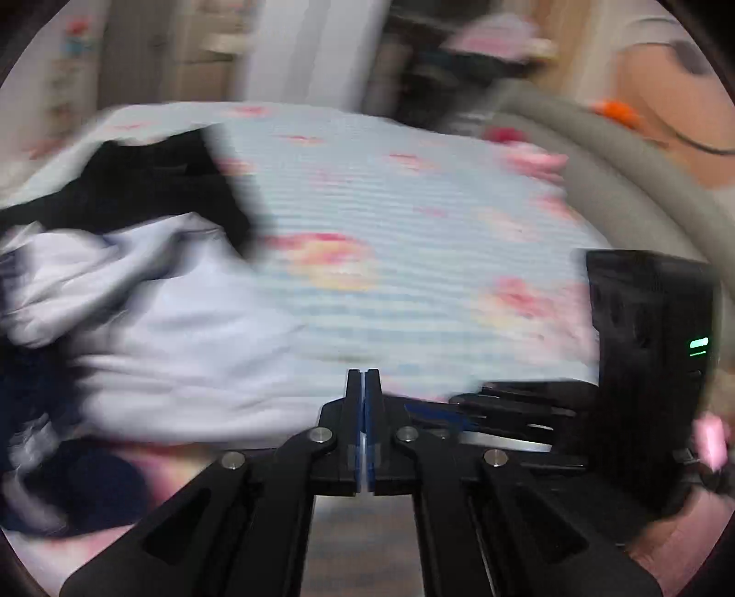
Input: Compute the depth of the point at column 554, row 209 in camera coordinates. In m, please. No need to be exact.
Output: Around 0.69 metres
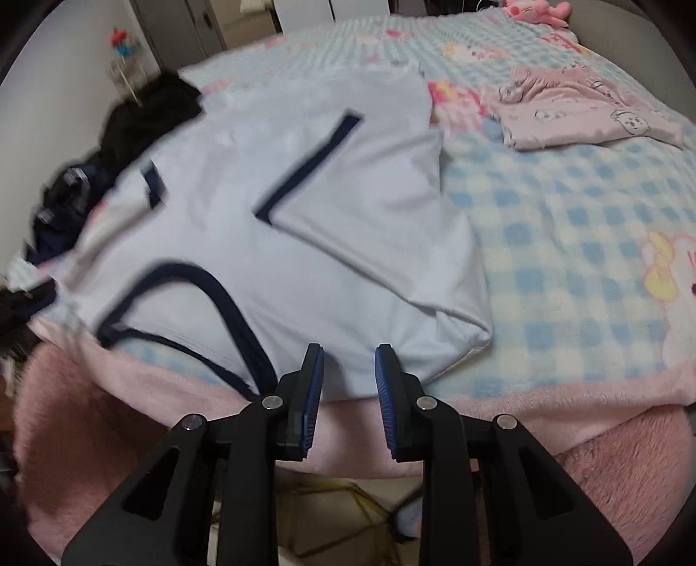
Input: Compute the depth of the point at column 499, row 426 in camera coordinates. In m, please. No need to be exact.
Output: Around 0.06 metres
